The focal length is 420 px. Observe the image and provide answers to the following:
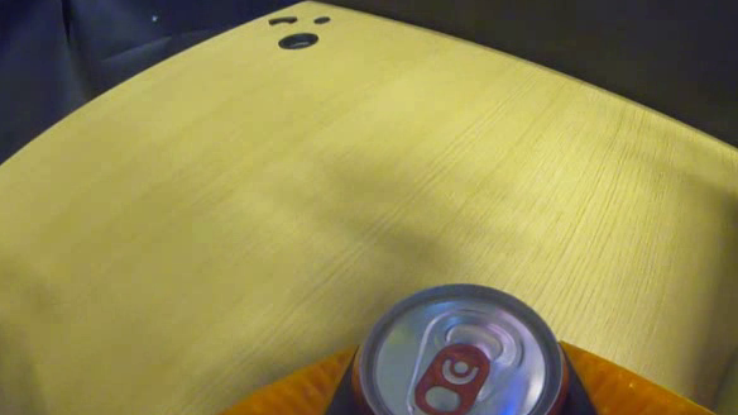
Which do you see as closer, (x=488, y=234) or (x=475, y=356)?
(x=475, y=356)

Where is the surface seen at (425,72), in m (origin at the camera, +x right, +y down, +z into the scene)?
(0.059, -0.170, 0.429)

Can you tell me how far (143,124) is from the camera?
1.320ft

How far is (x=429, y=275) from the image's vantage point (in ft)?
0.828

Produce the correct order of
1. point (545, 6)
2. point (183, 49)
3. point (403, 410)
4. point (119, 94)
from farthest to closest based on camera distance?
point (183, 49) > point (119, 94) > point (545, 6) > point (403, 410)

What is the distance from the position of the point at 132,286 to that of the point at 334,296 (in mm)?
156

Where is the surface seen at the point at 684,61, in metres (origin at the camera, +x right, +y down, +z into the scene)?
(0.297, -0.160, 0.280)

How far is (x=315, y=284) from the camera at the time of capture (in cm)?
25.5

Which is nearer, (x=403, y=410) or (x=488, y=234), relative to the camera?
(x=403, y=410)

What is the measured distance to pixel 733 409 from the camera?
0.480 ft

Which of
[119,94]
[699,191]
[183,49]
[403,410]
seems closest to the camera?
[403,410]

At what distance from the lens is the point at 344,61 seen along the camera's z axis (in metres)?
0.461

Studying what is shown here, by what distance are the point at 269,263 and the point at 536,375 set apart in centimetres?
20.8

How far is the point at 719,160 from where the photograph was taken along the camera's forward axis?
29.9 cm

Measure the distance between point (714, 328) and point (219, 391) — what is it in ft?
1.058

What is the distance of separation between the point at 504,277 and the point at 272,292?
149 millimetres

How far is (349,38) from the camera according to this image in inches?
19.95

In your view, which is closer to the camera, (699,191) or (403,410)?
(403,410)

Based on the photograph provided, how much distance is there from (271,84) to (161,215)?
216mm

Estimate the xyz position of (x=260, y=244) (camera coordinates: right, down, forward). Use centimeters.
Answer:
(-7.7, 3.0, 28.0)

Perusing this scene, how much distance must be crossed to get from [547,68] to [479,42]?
97 millimetres

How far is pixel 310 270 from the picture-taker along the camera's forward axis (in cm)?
26.3

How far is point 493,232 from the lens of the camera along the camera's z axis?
10.73 inches
